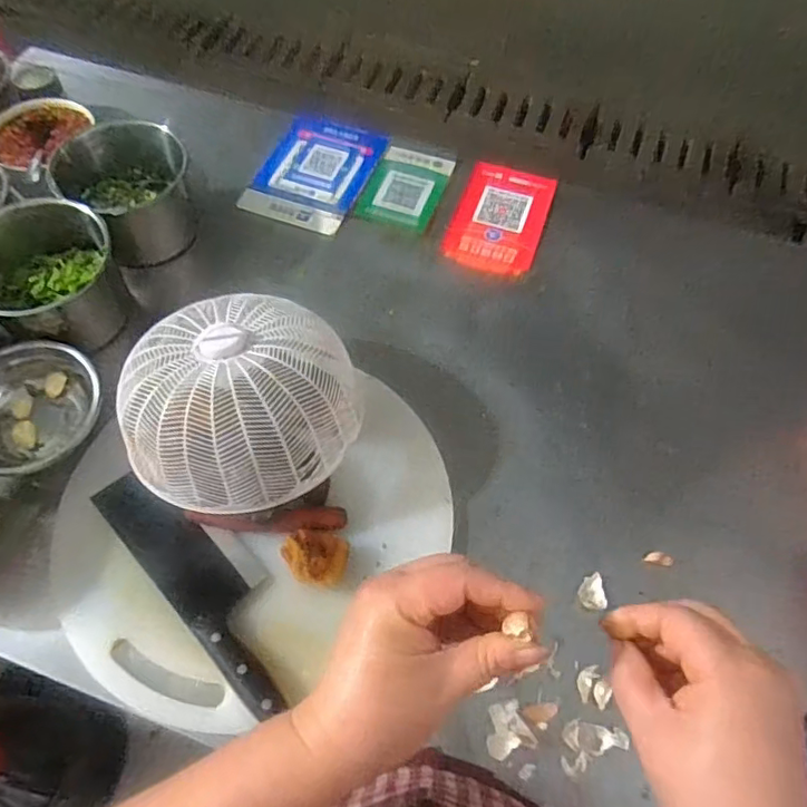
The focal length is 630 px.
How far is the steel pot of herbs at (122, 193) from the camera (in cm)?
78.6
